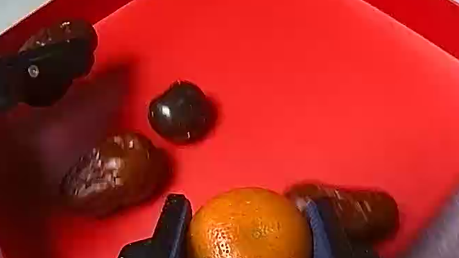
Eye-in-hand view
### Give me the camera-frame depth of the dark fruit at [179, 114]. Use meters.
Roughly 0.192 meters

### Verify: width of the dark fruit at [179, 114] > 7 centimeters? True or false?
False

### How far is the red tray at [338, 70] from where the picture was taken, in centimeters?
Roughly 21.6 centimeters

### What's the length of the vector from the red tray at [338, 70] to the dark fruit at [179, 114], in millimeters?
Roughly 84 millimeters

